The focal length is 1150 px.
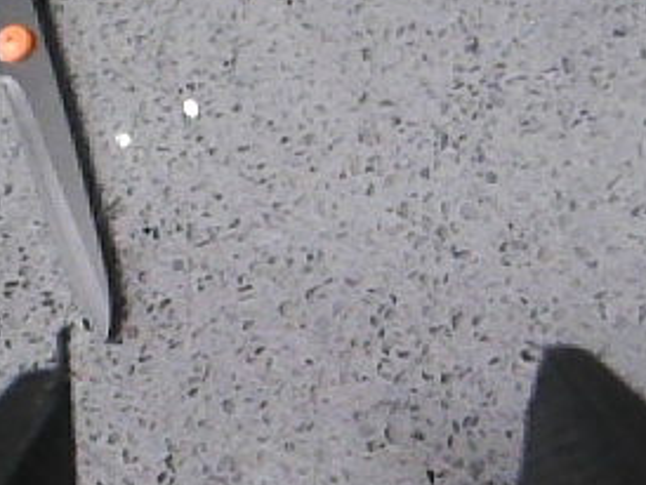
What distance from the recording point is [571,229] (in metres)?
0.238

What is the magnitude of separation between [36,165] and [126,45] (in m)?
0.038

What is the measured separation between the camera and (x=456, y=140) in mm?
251

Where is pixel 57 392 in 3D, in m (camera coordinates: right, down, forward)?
(-0.025, 0.014, 0.111)

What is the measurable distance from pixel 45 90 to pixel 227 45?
1.79 inches

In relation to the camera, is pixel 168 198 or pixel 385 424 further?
pixel 168 198

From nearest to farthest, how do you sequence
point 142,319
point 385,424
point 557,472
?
point 557,472
point 385,424
point 142,319

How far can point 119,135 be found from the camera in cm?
27.3

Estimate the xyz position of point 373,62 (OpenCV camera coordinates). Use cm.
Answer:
(1.2, -4.1, 26.2)

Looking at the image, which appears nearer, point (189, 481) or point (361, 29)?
point (189, 481)

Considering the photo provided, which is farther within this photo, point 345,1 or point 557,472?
point 345,1

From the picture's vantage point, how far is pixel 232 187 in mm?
261

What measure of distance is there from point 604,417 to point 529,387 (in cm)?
13.2

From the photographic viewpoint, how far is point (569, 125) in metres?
0.245

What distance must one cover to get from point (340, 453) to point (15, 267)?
8.9cm

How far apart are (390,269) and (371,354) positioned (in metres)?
0.018

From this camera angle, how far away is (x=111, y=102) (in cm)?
27.7

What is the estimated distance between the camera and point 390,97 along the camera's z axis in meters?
0.258

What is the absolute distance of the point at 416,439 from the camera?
0.761 ft

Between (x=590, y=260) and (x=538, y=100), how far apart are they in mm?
38

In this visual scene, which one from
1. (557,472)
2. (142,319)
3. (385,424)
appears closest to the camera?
(557,472)

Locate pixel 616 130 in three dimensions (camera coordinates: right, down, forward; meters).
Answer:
(0.062, -0.024, 0.242)

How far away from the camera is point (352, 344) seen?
241mm
